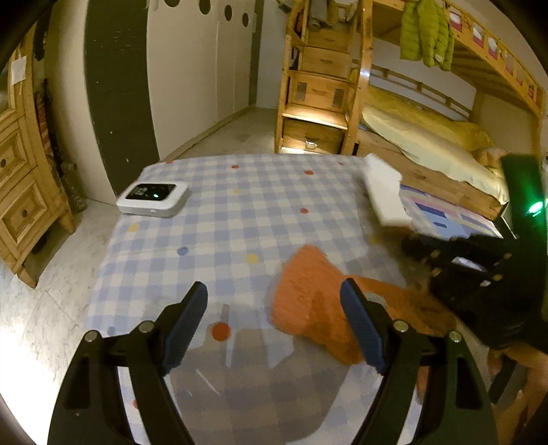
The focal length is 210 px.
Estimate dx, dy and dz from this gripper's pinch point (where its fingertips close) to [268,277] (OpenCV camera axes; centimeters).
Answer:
(-0.4, 0.5, 4.7)

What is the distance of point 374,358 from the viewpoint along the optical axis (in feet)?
0.21

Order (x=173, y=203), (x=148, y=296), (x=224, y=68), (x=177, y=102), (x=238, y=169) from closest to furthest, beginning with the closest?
(x=148, y=296)
(x=173, y=203)
(x=238, y=169)
(x=177, y=102)
(x=224, y=68)

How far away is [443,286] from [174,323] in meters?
0.16

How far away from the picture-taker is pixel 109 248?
0.18m

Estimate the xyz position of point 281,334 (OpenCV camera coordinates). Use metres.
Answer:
(0.006, 0.076, 0.141)

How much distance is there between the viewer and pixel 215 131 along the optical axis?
63.03 inches

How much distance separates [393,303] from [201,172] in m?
0.30

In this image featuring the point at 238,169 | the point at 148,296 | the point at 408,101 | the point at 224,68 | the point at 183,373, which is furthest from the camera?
the point at 408,101

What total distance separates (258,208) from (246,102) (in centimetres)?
227.6

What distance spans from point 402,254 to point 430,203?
4.136ft

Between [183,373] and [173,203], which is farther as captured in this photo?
[173,203]

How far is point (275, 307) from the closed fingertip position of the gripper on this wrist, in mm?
17

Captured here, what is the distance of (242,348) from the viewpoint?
0.13 metres

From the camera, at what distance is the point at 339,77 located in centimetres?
137.1

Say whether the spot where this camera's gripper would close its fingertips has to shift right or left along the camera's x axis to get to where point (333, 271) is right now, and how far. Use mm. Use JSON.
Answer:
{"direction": "right", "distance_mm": 48}

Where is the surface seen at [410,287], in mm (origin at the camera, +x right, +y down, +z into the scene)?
(138, 56, 175)

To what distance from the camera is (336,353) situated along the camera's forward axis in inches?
4.98

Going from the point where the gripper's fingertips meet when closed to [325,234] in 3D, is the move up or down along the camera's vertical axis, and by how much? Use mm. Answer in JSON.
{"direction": "up", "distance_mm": 32}

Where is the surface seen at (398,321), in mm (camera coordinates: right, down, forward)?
(53, 38, 72)

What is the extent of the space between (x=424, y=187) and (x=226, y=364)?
151.2cm

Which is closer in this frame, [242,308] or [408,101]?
[242,308]

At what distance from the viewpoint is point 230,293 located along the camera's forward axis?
0.537 feet

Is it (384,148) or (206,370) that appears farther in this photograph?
(384,148)

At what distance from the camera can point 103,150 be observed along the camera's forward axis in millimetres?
643

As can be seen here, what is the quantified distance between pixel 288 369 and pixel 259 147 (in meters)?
1.44

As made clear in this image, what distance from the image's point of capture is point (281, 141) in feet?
4.34
